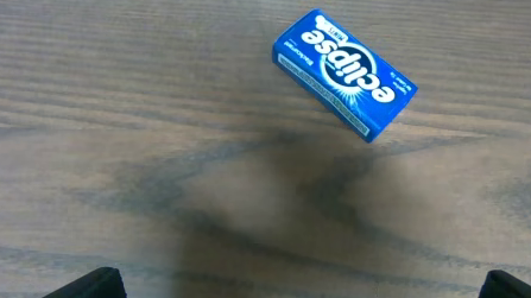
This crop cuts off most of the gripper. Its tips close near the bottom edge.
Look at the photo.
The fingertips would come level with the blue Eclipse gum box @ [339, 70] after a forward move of 5 inches.
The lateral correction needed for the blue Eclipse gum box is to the right.
